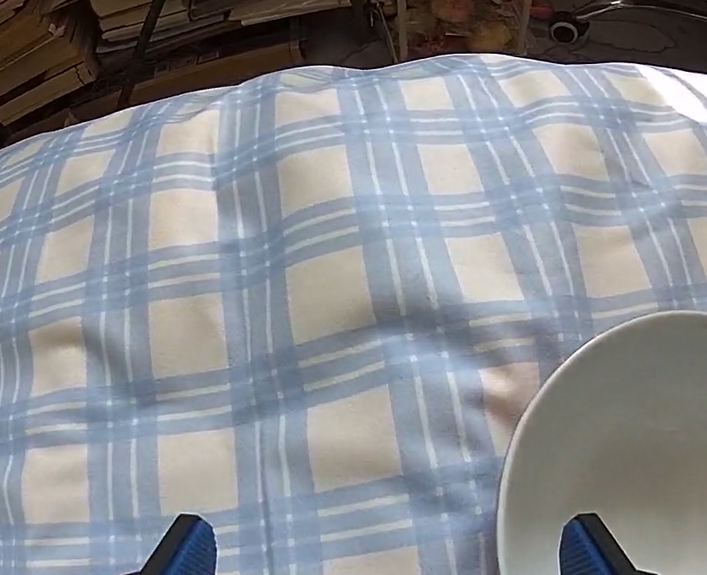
[request] Depth estimate for point (224, 448), please. (Unit: cm) Return JSON.
[reply] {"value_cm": 16.6}
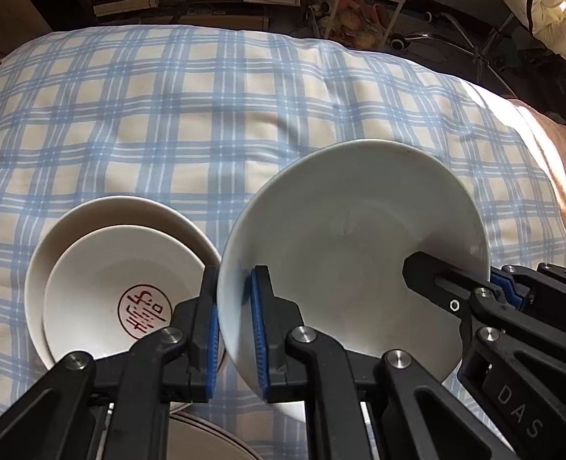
[request] Depth estimate for point (126, 277), please. (Unit: cm) Return JSON.
[reply] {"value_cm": 18.3}
